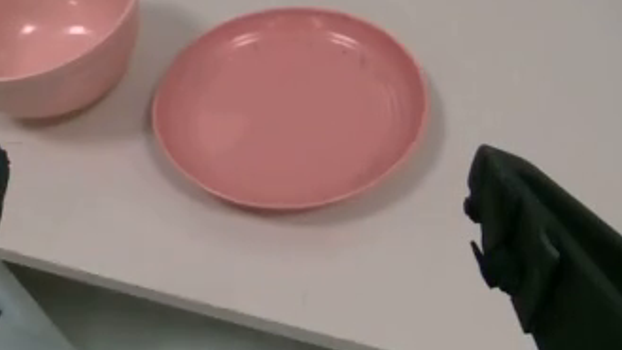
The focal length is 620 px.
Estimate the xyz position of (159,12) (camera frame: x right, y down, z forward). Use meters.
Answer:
(-0.121, -0.129, 0.474)

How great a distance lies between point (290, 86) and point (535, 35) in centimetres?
17.0

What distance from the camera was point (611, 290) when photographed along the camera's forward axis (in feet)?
0.303

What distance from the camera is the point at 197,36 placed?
42.2 cm

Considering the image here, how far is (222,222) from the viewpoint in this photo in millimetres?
358

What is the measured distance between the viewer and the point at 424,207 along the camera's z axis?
36.6 cm

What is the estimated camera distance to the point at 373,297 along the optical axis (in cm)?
33.2

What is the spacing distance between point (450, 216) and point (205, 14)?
0.796 feet

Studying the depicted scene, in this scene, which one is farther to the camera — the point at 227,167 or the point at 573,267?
the point at 227,167

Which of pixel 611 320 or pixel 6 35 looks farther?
pixel 6 35

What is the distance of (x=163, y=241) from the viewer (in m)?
0.350

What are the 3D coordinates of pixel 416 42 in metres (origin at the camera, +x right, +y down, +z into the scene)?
(0.070, -0.092, 0.446)

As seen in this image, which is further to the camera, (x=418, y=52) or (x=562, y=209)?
(x=418, y=52)

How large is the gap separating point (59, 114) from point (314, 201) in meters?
0.177

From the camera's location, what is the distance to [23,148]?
1.288 feet

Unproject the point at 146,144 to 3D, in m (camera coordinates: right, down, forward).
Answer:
(-0.109, -0.020, 0.393)

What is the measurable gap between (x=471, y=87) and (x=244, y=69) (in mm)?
150

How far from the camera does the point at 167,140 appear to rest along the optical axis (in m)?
0.380

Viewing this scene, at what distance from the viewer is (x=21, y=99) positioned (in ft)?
1.140

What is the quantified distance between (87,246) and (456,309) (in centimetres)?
20.6
